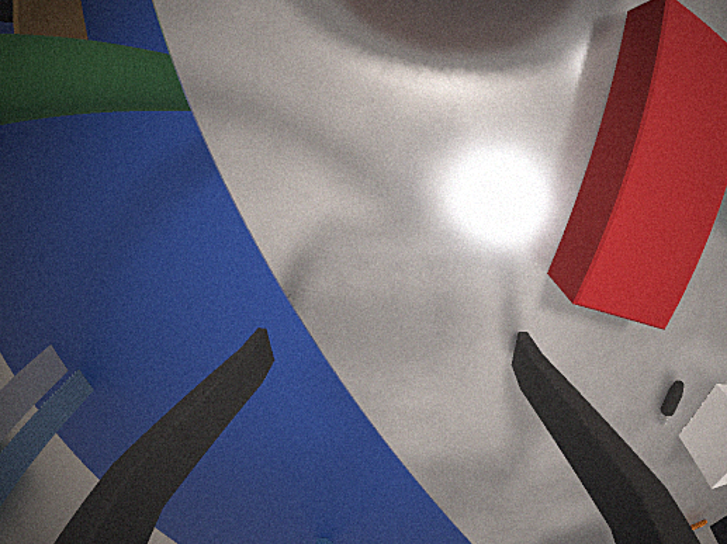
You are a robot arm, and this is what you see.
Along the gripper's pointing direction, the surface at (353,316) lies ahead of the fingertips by 0.2 inches.
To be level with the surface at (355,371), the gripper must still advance 0.2 inches.
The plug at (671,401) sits 6.5 inches from the gripper's fingertips.
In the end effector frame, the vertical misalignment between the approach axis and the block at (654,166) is 3.1 inches up.
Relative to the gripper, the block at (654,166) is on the right.
